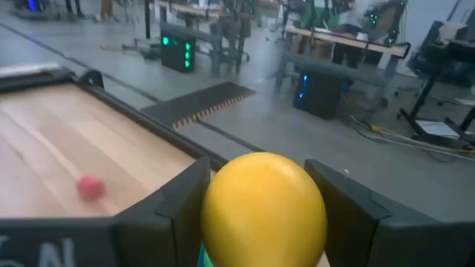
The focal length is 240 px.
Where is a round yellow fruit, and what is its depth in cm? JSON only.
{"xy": [264, 215], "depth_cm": 7.3}
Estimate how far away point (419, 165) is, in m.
2.066
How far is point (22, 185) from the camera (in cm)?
33.6
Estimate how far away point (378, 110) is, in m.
3.049
